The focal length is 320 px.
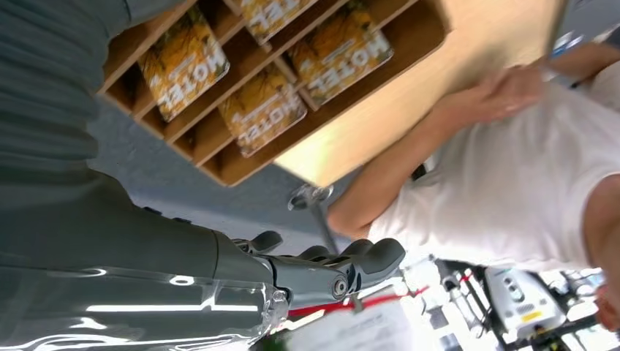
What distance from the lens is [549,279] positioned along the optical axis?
155.2 cm

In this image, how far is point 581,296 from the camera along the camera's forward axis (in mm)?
1474
